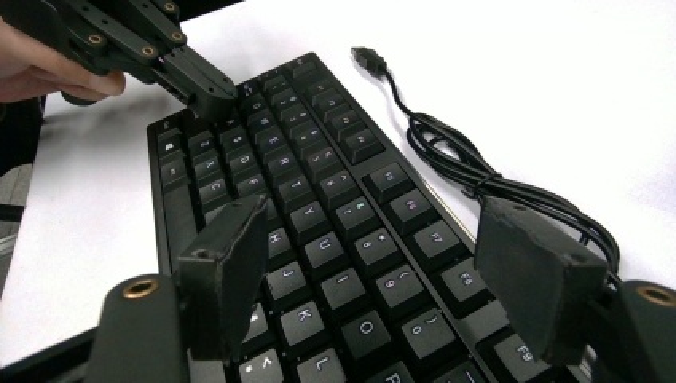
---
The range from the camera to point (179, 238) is 16.6cm.
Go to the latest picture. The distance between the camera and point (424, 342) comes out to 11.3cm.
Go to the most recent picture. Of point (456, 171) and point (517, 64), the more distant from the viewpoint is point (517, 64).
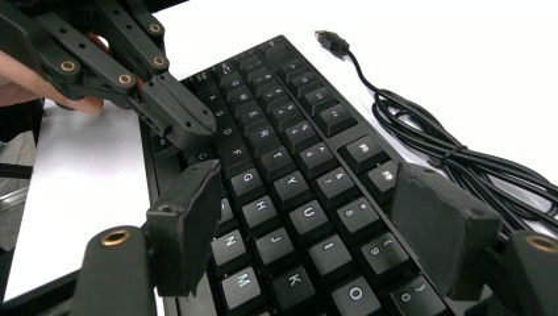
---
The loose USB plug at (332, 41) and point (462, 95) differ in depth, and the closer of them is point (462, 95).
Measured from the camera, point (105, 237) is 6.0cm away.
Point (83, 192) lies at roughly 19.2cm from the camera.
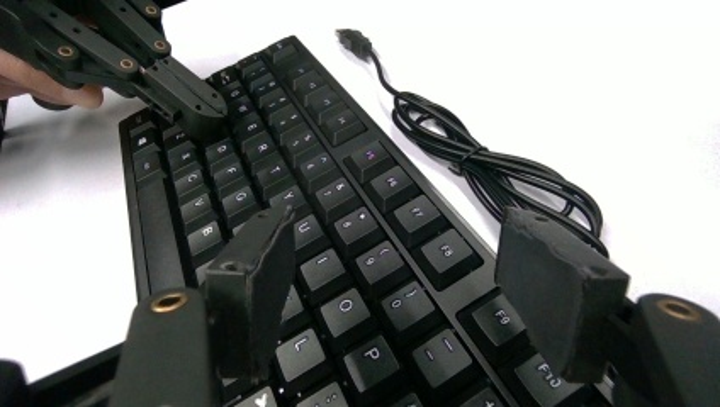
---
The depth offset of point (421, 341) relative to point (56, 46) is -4.9cm.
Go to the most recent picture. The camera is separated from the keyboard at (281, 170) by 16.9cm.
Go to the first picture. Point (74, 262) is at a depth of 19.0cm.
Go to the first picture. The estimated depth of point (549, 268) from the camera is 6.7cm.
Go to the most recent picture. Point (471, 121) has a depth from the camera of 19.2cm.
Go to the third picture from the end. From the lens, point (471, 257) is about 12.7cm away.
